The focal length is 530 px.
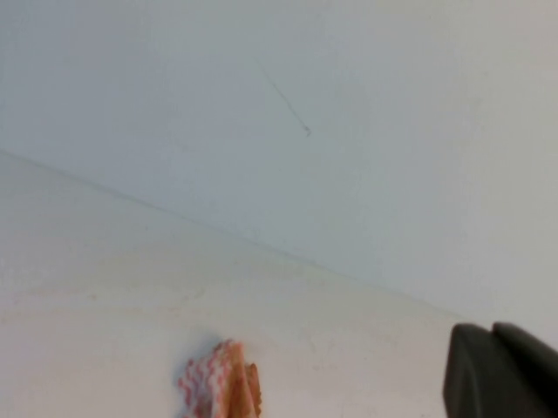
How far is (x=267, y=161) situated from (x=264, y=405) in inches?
10.67

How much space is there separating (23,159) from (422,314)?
0.585m

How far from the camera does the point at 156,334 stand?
56.0 centimetres

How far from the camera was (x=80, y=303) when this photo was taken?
0.576 m

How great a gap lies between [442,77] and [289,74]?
15.4 cm

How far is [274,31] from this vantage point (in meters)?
0.534

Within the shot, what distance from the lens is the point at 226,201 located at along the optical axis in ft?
2.225

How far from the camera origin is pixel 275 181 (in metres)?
0.633

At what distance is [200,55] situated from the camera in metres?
0.579

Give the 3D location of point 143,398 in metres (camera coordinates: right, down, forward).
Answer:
(-0.122, 0.174, 0.503)

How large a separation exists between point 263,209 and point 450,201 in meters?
0.223

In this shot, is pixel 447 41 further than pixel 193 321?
No

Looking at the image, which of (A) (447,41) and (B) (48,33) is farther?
(B) (48,33)

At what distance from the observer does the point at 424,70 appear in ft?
1.645

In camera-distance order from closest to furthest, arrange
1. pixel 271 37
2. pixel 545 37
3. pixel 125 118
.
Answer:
pixel 545 37 → pixel 271 37 → pixel 125 118

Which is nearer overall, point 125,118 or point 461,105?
point 461,105

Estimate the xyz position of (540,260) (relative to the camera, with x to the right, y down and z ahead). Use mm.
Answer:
(285, 49, 565)

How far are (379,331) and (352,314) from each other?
0.117 ft

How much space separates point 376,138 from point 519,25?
167mm

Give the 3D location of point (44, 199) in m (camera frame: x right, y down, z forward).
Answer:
(-0.299, -0.020, 0.696)

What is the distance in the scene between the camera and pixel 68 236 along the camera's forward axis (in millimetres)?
651

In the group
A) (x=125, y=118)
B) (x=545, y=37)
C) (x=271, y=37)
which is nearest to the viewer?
(x=545, y=37)

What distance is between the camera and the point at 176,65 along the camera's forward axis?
23.53 inches
